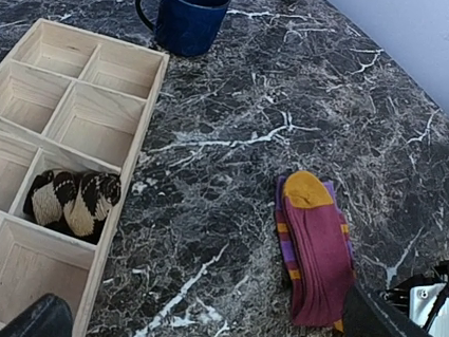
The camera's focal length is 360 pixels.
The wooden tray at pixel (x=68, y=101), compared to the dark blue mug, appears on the left side in the image.
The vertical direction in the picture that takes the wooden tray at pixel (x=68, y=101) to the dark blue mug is up.
